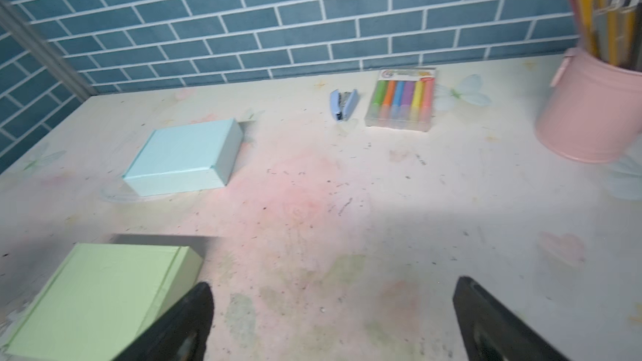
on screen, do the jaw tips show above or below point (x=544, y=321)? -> above
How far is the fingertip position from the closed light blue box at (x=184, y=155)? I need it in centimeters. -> 36.8 cm
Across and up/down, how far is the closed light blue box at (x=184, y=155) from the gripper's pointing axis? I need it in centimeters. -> left: 22.0 cm and down: 9.3 cm
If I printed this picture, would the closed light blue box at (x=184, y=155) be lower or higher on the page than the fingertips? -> higher
